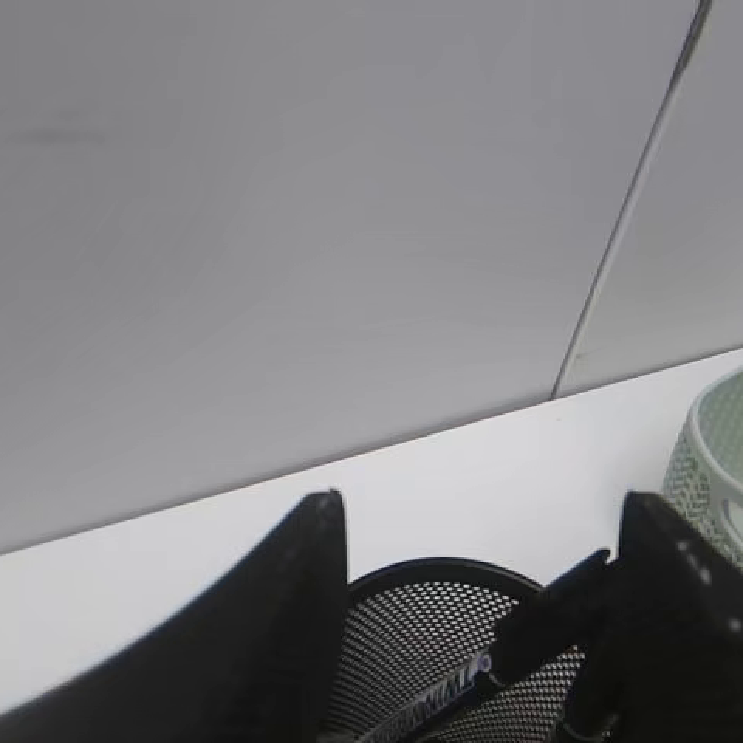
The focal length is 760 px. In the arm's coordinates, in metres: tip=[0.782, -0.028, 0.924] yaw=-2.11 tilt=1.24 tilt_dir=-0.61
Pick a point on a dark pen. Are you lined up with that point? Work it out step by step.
Dark pen: pixel (496, 658)
Spot straight below the gripper: below the image
Gap right in the image: about 0.021 m
Gap up in the image: about 0.024 m
Image right, in the arm's axes = (cos(yaw), sin(yaw)) = (cos(-2.11), sin(-2.11)) = (-0.513, -0.858)
Image up, in the arm's axes = (-sin(yaw), cos(yaw)) = (0.858, -0.513)
Move = gap right * image right + gap up * image up = 0.021 * (-0.513, -0.858) + 0.024 * (0.858, -0.513) = (0.010, -0.030) m
New position = tip + move = (0.782, -0.028) + (0.010, -0.030) = (0.792, -0.058) m
Distance to move = sqrt(0.010^2 + (-0.030)^2) = 0.032 m
Lined up (within 0.02 m)? 0.032 >= 0.02, so no
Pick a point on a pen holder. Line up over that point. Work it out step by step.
Pen holder: pixel (435, 621)
Spot straight below the gripper: below the image
Gap right in the image: about 0.006 m
Gap up in the image: about 0.035 m
Image right, in the arm's axes = (cos(yaw), sin(yaw)) = (cos(-2.11), sin(-2.11)) = (-0.513, -0.858)
Image up, in the arm's axes = (-sin(yaw), cos(yaw)) = (0.858, -0.513)
Move = gap right * image right + gap up * image up = 0.006 * (-0.513, -0.858) + 0.035 * (0.858, -0.513) = (0.027, -0.023) m
New position = tip + move = (0.782, -0.028) + (0.027, -0.023) = (0.809, -0.051) m
Distance to move = sqrt(0.027^2 + (-0.023)^2) = 0.035 m
Lined up before moving (within 0.02 m)? 0.035 >= 0.02, so no
